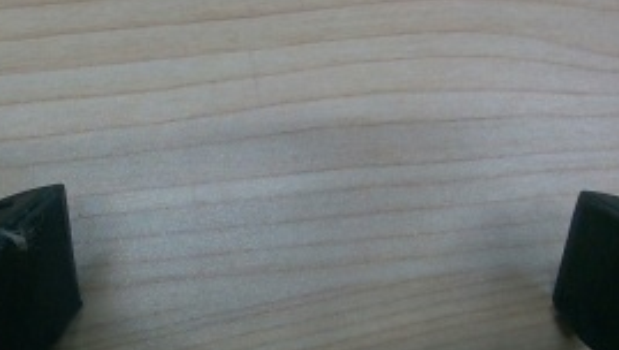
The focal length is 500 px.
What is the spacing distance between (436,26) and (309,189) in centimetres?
5.6

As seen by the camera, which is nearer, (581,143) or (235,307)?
(235,307)

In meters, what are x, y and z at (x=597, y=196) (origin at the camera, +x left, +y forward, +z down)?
(-0.045, 0.082, 0.004)

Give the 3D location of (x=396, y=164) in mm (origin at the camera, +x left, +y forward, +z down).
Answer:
(-19, 111, -2)

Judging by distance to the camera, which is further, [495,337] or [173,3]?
[173,3]

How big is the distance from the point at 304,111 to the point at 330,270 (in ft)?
0.123

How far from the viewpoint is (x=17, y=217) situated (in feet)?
0.227

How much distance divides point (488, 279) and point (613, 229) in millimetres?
29

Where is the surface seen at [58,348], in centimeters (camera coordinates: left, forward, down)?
(4.7, 8.8, 3.2)

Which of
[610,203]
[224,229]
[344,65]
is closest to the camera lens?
[610,203]

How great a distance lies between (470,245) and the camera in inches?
4.10

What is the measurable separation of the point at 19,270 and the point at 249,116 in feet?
0.201

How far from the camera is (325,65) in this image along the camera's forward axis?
0.400 ft

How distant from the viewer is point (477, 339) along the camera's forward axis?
0.096 m

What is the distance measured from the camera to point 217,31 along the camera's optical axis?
0.409ft

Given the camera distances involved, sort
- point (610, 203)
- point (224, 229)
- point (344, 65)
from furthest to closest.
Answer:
point (344, 65)
point (224, 229)
point (610, 203)

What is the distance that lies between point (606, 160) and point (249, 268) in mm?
82

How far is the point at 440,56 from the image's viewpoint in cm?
12.6

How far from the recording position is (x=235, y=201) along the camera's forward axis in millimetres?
105

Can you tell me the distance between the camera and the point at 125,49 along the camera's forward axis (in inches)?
4.73

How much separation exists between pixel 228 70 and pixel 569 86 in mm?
81

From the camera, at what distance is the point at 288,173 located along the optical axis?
10.8 cm

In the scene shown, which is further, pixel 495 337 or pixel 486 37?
pixel 486 37
